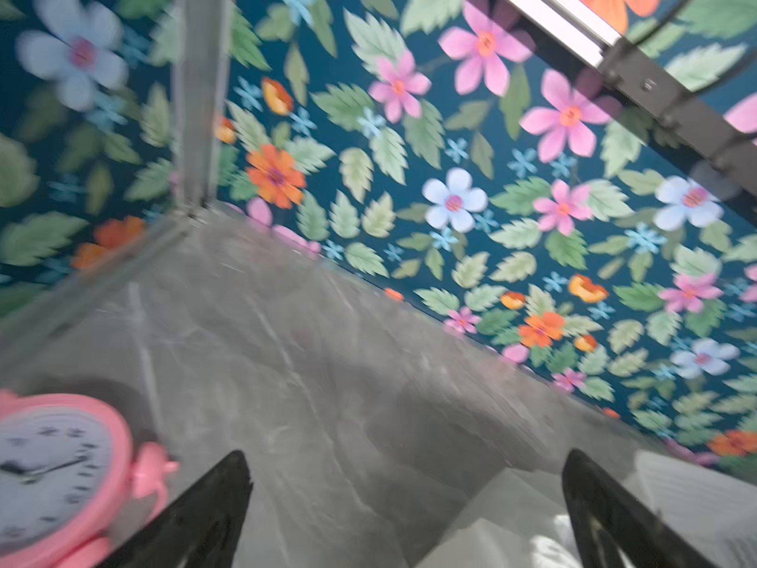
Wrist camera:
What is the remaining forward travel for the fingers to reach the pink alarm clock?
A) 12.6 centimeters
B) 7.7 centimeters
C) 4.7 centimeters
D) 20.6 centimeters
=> B
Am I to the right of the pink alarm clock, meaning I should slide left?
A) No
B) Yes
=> B
